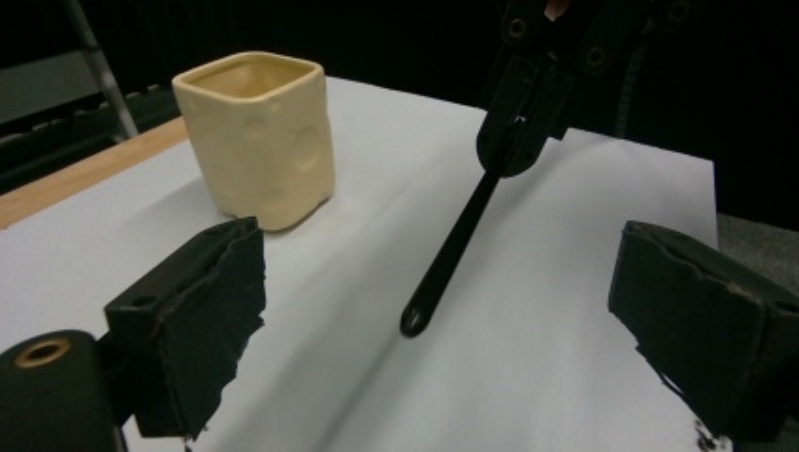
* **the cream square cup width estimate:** 10 centimetres
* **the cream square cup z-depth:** 29 centimetres
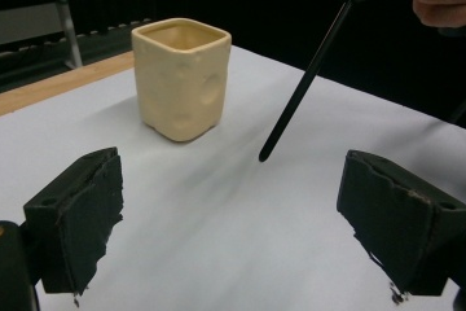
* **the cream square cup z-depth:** 27 centimetres
